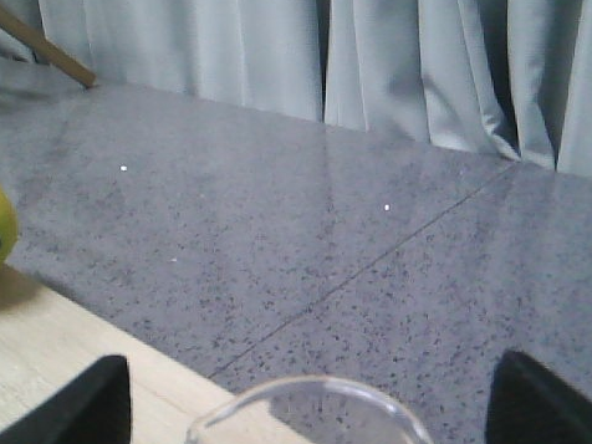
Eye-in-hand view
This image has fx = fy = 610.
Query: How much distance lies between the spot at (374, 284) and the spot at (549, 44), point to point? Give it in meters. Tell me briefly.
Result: I'd say 0.238 m.
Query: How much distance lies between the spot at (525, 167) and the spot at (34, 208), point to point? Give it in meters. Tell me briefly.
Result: I'd say 0.363 m.
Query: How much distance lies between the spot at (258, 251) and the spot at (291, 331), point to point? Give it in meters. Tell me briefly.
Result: I'd say 0.085 m.
